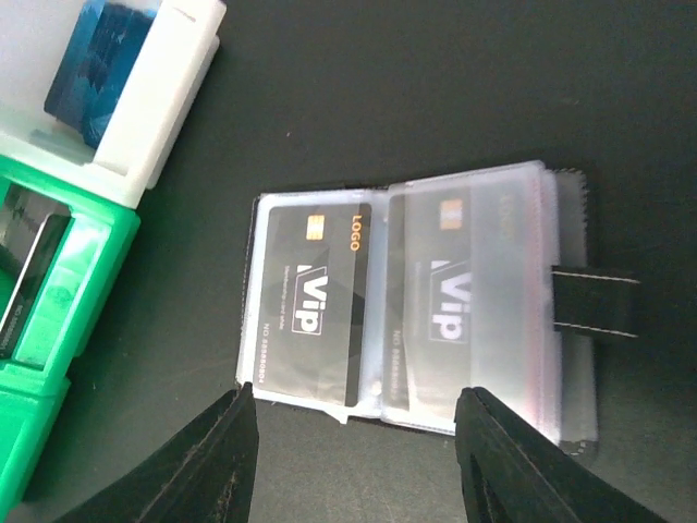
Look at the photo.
Q: What is the depth value of the spot at pixel (21, 158)?
A: 22.1cm
Q: What's the distance from my viewpoint to the spot at pixel (358, 270)?
A: 17.9cm
Q: The spot at pixel (161, 136) or the spot at pixel (677, 502): which one is nearer the camera?
A: The spot at pixel (677, 502)
Q: Which is nearer in depth, the spot at pixel (459, 63) or the spot at pixel (646, 475)?
A: The spot at pixel (646, 475)
